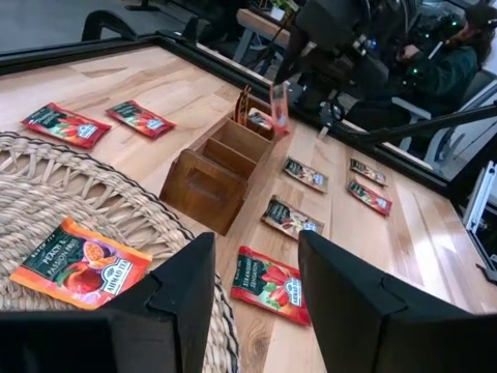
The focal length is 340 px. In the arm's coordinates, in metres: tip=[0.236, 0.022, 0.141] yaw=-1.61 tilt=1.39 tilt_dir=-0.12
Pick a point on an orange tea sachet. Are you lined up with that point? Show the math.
Orange tea sachet: pixel (80, 267)
Where the gripper would land, going straight down: below the picture
Gap right in the picture ~ -0.066 m
Gap up in the picture ~ 0.089 m
Picture right, in the arm's axes = (cos(yaw), sin(yaw)) = (cos(-1.61), sin(-1.61)) = (-0.039, -0.999)
Picture up, in the arm's axes = (-sin(yaw), cos(yaw)) = (0.999, -0.039)
Move = gap right * picture right + gap up * picture up = -0.066 * (-0.039, -0.999) + 0.089 * (0.999, -0.039) = (0.091, 0.062) m
Goal = tip + move = (0.236, 0.022) + (0.091, 0.062) = (0.327, 0.084) m
Length of the move = sqrt(0.091**2 + 0.062**2) = 0.110 m
Lined up (within 0.02 m)? 0.110 >= 0.02, so no
